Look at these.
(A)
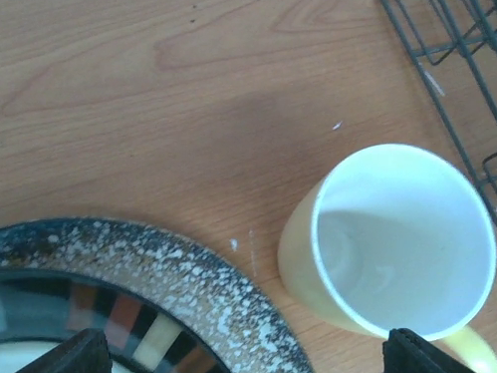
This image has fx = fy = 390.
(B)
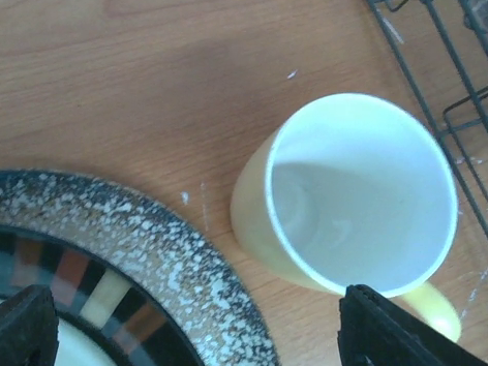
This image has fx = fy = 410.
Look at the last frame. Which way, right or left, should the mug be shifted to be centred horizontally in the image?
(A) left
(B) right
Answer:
(A)
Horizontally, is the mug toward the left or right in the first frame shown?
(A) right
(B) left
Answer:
(A)
